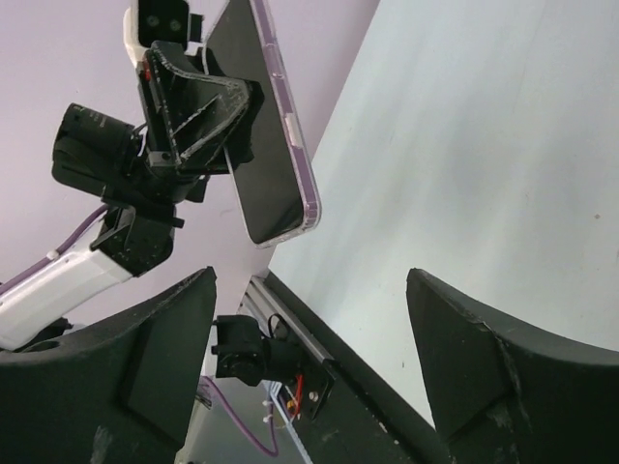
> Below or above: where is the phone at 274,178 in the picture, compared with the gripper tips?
above
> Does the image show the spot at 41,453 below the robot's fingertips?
yes
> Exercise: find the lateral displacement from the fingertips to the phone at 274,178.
2 cm to the left
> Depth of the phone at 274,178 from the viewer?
about 21 cm
